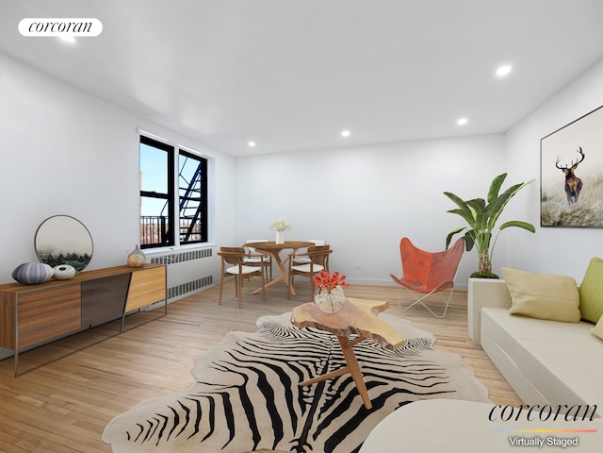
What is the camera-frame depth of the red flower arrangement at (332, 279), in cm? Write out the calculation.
Edges: (312, 279), (346, 279)
Physical span across the line of sight ≈ 26.8 cm
Apparent span = 346 − 312 = 34 px
Focal length ≈ 270 px
Distance from the camera = focal length × physical span / apparent span = 270 × 26.8 / 34 = 212.8 cm
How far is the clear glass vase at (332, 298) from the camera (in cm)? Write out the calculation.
Edges: (314, 299), (345, 299)
Physical span across the line of sight ≈ 26.0 cm
Apparent span = 345 − 314 = 31 px
Distance from the camera = focal length × physical span / apparent span = 270 × 26.0 / 31 = 226.5 cm
